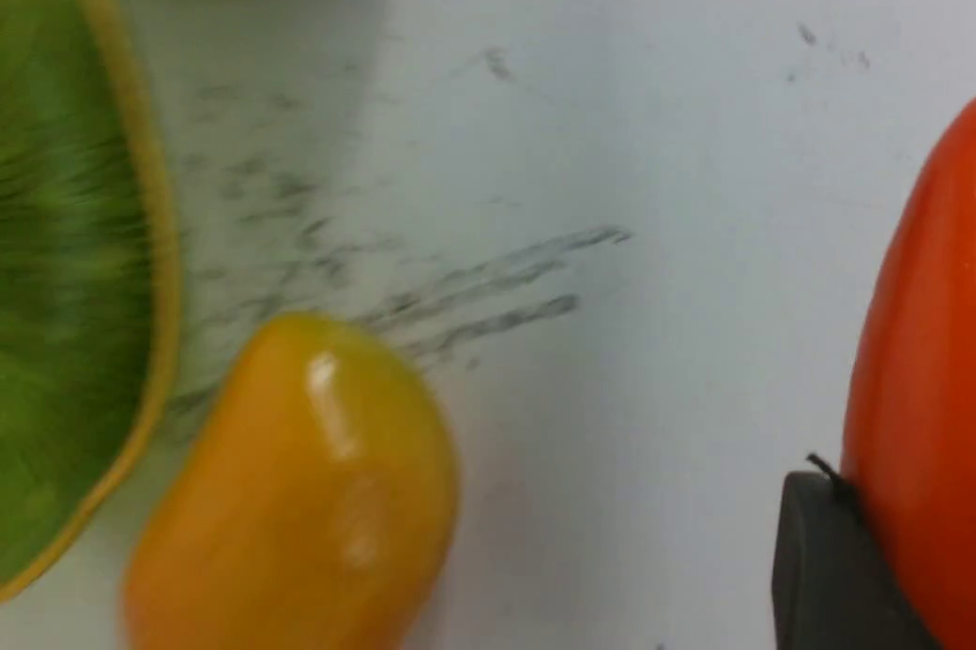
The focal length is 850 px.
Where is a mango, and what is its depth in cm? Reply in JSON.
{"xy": [299, 491], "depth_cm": 17.3}
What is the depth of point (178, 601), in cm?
17.5
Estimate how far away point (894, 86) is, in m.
0.187
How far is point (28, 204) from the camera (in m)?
0.216
